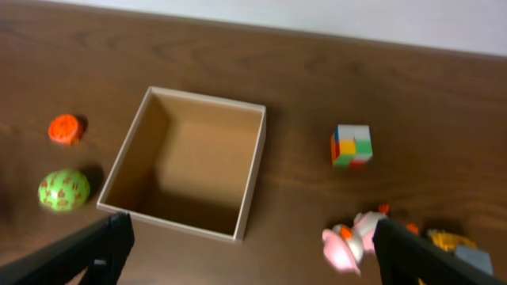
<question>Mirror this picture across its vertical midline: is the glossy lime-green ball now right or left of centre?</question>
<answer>right</answer>
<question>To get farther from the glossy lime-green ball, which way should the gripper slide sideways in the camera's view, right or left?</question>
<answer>right</answer>
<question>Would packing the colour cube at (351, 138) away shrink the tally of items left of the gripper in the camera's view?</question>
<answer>no</answer>
